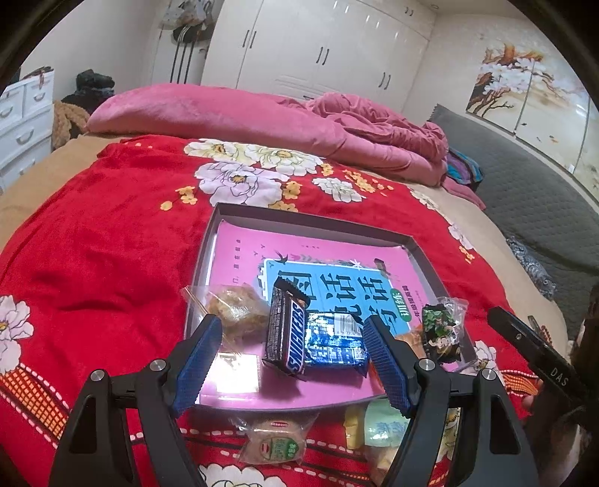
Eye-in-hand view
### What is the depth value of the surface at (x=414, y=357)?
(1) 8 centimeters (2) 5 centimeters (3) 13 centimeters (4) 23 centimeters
(1) 8 centimeters

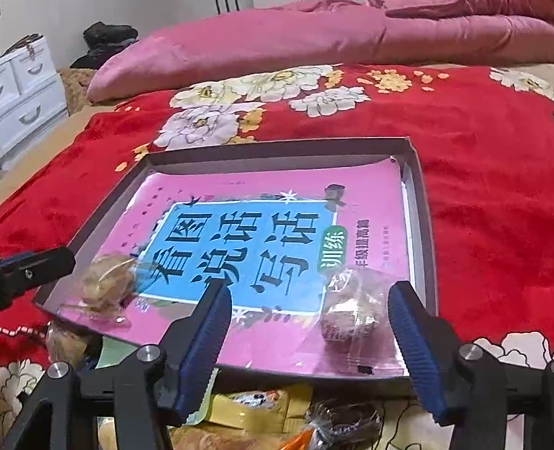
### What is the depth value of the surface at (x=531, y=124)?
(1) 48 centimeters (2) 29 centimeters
(2) 29 centimeters

